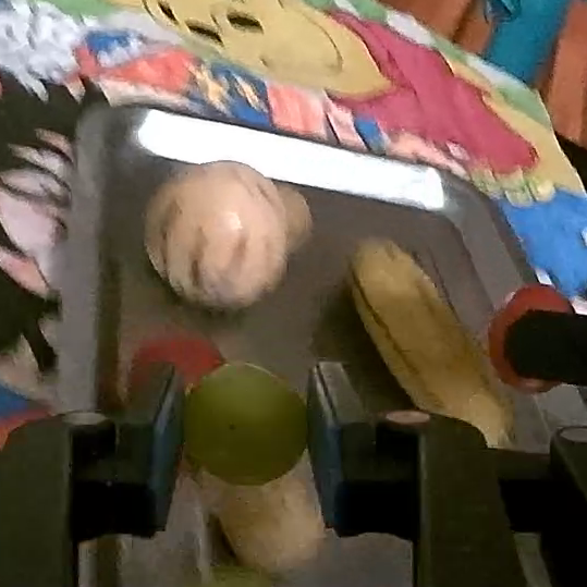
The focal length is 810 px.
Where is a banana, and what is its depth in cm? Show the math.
Location: (420, 335)
Endpoints: (392, 373), (461, 323)
Size in the image = sqrt((461 - 392)**2 + (373 - 323)**2) = 85 px
Physical size ~ 2.9 cm
Distance = focal length * physical size / size in the image = 810 * 2.9 / 85 = 27.6 cm
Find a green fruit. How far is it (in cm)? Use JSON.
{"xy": [245, 424], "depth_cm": 13.1}
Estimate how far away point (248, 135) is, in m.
0.36
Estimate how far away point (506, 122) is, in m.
0.54
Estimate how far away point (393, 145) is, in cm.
40.5
